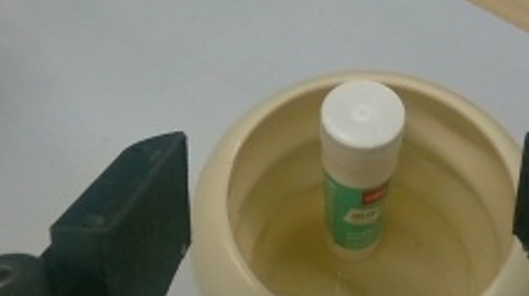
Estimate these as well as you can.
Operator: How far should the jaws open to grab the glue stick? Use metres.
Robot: 0.021 m
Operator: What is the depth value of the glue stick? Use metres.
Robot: 0.153 m
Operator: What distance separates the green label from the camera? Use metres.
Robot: 0.175 m
